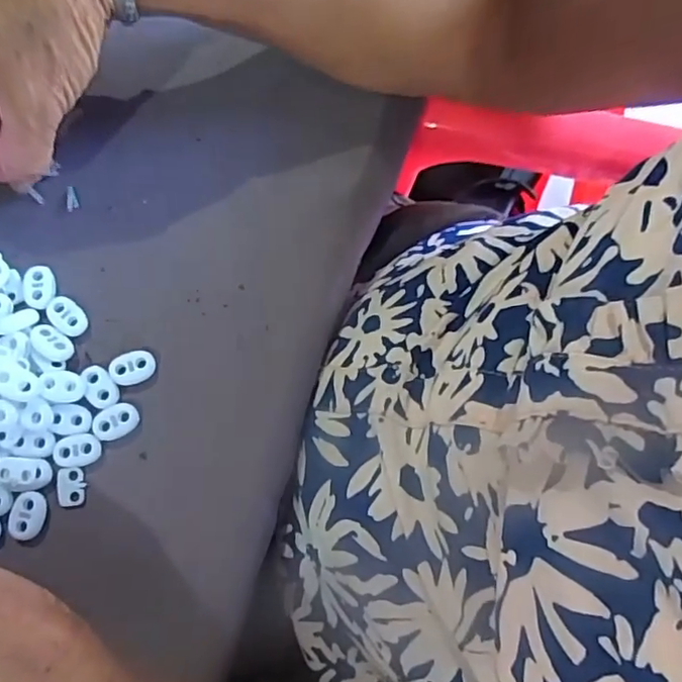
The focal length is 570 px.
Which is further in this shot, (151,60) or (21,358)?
(151,60)

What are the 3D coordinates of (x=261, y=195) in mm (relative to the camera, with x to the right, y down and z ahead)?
(-44, -74, 307)

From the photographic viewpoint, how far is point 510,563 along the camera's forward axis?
188 mm

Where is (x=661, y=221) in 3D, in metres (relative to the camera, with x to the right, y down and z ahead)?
(0.104, -0.037, 0.204)

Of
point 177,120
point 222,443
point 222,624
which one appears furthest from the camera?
point 177,120

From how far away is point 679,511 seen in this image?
15.2 cm

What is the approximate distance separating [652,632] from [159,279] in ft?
0.825

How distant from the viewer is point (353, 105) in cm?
32.3

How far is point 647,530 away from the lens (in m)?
0.151

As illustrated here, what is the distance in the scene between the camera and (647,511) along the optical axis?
0.504 feet

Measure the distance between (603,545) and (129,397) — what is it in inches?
8.26

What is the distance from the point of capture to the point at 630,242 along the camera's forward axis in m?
0.208

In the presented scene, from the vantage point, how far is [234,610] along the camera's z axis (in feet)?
0.808

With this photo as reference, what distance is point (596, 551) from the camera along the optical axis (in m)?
0.165

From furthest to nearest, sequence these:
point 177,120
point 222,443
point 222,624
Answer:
point 177,120 > point 222,443 > point 222,624

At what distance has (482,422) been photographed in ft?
0.721

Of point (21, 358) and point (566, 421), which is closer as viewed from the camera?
point (566, 421)

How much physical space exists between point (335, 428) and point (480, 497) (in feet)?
0.272

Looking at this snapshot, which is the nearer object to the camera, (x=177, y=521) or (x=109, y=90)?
(x=177, y=521)

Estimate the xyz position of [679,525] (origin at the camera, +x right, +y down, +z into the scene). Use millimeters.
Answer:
(85, 48, 149)

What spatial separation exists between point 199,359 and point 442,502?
0.444 feet

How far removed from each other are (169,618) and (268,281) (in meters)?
0.171

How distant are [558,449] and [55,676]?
0.190 m
